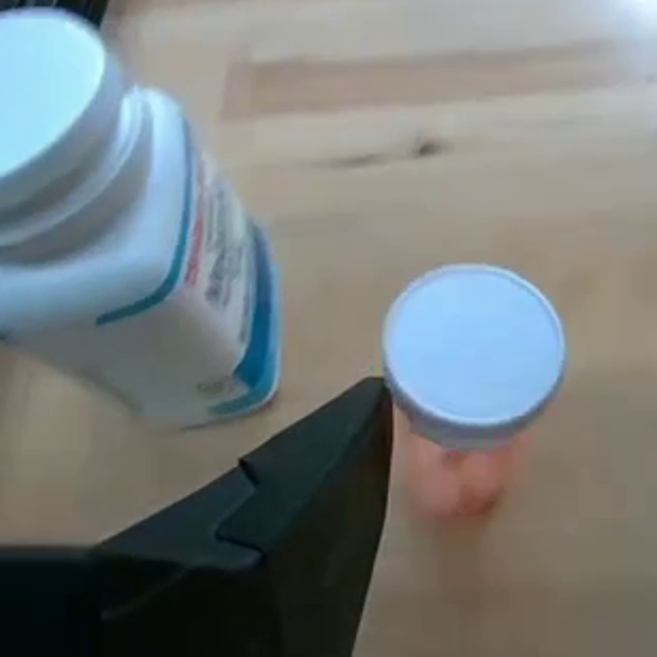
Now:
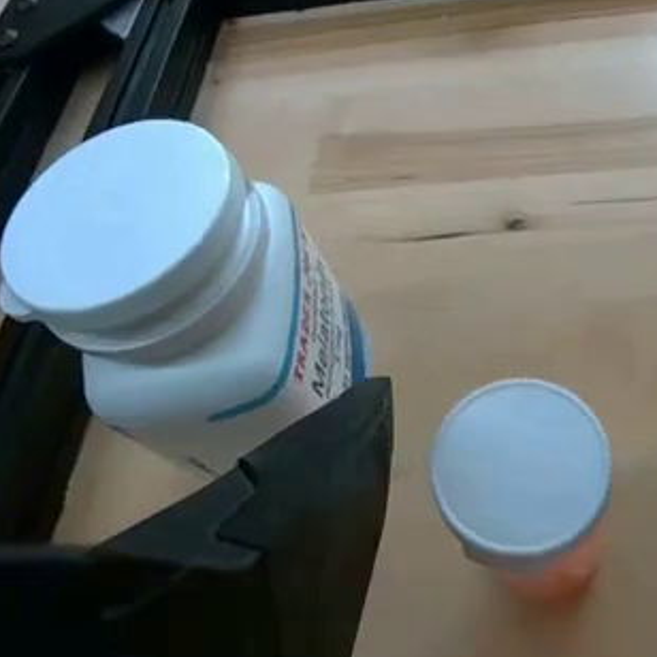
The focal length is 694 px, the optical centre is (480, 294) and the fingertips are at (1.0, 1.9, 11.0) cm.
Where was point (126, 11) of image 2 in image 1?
out of view
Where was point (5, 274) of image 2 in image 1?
out of view
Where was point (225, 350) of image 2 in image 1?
[107, 250]
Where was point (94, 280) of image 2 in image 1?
out of view
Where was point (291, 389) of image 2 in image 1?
[181, 294]
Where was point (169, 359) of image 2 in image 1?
[47, 258]
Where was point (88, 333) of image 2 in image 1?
out of view
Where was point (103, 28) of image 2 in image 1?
out of view
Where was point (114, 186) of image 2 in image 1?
out of view
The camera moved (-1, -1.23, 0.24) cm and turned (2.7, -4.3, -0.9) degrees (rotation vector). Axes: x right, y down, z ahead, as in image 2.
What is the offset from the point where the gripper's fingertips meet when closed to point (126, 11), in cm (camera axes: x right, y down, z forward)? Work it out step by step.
Match in image 1: out of view, so can't triangulate
Depth ≈ 25.2 cm
Right of the camera ≈ -13.0 cm
Down from the camera ≈ -10.4 cm
Offset = (right, down, depth) - fingertips = (-13.0, -10.4, 25.2) - (1.0, 1.9, 11.0) = (-14.0, -12.3, 14.2) cm
Between the fingers? no
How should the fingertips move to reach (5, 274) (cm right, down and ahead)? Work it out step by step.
Match in image 1: out of view, so can't triangulate
Depth ≈ 10.5 cm
Right of the camera = (x - centre x) · depth / focal length = (5 - 480) · 10.5 / 694 = -7.2 cm
Down from the camera = (y - centre y) · depth / focal length = (274 - 294) · 10.5 / 694 = -0.3 cm
Offset = (right, down, depth) - fingertips = (-7.2, -0.3, 10.5) - (1.0, 1.9, 11.0) = (-8.2, -2.2, -0.5) cm
Between the fingers? no
